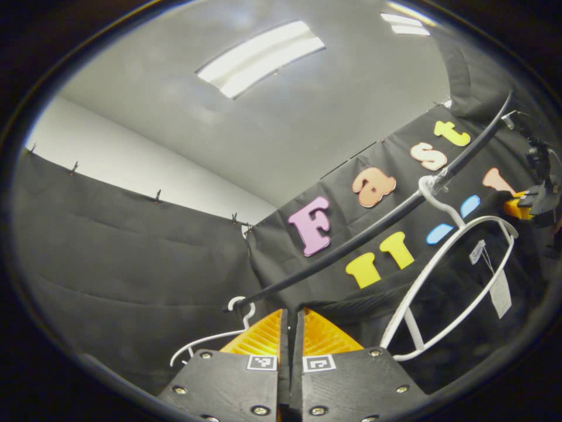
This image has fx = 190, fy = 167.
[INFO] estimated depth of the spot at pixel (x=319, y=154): 2.26 meters
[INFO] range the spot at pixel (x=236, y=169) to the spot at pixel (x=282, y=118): 0.88 meters
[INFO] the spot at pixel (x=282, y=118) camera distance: 1.79 meters
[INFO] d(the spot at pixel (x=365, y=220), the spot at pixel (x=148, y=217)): 1.16 meters
